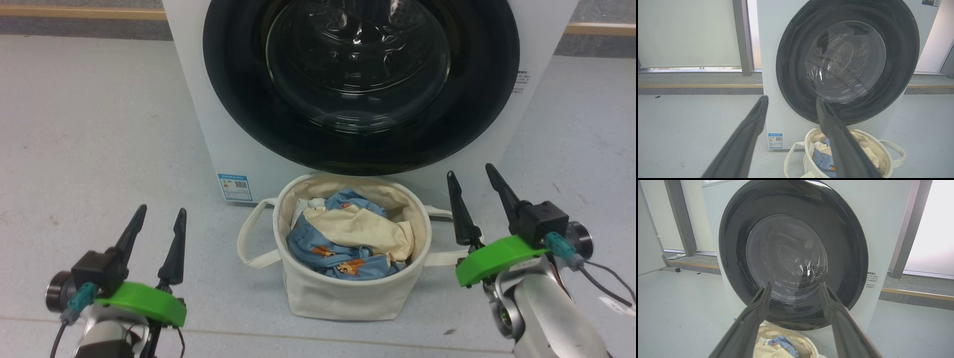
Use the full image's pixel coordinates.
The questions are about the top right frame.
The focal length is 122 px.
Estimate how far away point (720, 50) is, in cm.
121.0
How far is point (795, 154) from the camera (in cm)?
63.3
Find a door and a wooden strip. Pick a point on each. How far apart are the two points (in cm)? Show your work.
Door: at (847, 61), depth ≈ 45.9 cm
Wooden strip: at (699, 86), depth ≈ 119.8 cm
Gap across the image ≈ 115.2 cm
Depth gap = 119.8 - 45.9 = 73.9 cm
Distance = √(gap across the image² + depth gap²) = √(115.2² + 73.9²) = 136.9 cm
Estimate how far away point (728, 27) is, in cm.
112.7
